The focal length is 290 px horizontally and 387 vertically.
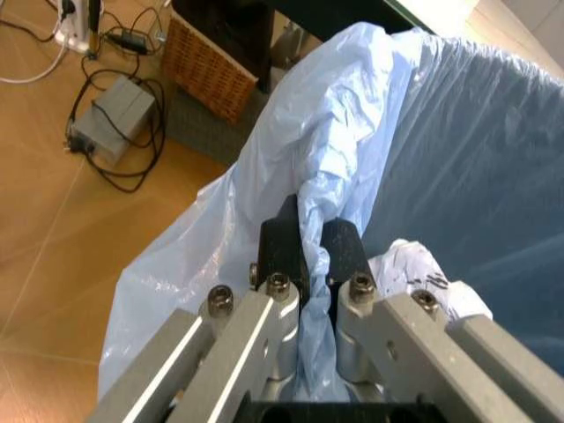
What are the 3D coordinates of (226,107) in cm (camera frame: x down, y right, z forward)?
(-26.7, -18.2, 97.2)

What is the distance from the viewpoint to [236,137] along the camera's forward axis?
993mm

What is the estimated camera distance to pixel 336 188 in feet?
0.359

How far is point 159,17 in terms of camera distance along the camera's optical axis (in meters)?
1.222

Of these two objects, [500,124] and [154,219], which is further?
[154,219]

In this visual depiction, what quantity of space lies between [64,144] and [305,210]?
3.115ft

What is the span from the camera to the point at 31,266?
647 mm

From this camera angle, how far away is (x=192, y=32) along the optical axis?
826mm

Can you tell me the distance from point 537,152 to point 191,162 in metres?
0.945

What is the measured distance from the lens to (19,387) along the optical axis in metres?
0.555

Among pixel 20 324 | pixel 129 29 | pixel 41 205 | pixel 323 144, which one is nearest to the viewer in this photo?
pixel 323 144

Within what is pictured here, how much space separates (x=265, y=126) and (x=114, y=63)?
1.127 metres

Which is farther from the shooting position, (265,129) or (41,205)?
(41,205)

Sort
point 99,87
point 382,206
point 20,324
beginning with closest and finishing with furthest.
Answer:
point 382,206 → point 20,324 → point 99,87

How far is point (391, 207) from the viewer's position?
210mm

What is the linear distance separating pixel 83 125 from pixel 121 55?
1.110 feet

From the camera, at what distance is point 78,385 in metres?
0.596

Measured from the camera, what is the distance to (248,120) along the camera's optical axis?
3.489ft

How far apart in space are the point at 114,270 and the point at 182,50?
518 millimetres

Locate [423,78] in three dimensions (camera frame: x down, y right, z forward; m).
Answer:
(-0.054, 0.078, 0.152)

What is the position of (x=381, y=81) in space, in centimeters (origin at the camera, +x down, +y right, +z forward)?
(-3.9, 4.0, 11.2)

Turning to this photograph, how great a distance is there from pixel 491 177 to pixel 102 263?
2.656ft

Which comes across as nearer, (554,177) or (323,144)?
(323,144)
